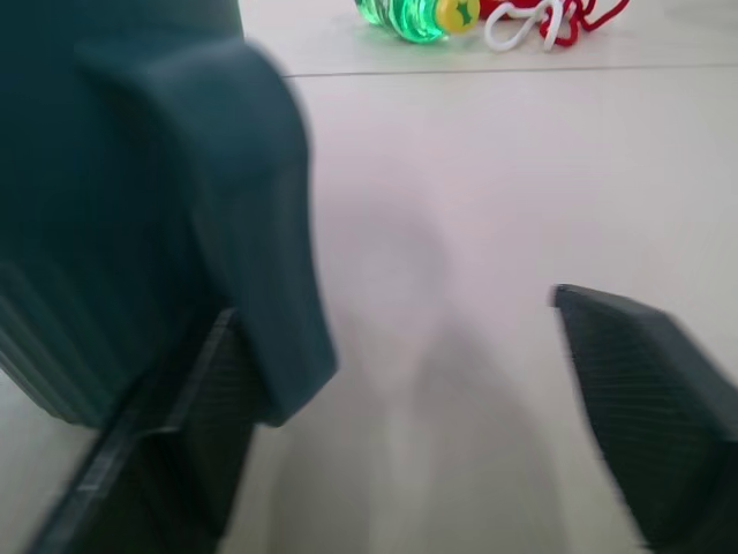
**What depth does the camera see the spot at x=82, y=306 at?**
about 7.1 centimeters

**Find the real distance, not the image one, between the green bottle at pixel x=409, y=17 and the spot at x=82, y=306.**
about 31.8 centimeters

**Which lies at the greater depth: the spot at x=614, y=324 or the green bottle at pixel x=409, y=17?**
the green bottle at pixel x=409, y=17

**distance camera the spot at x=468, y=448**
about 10.9 centimeters

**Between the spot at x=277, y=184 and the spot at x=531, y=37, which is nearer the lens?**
the spot at x=277, y=184

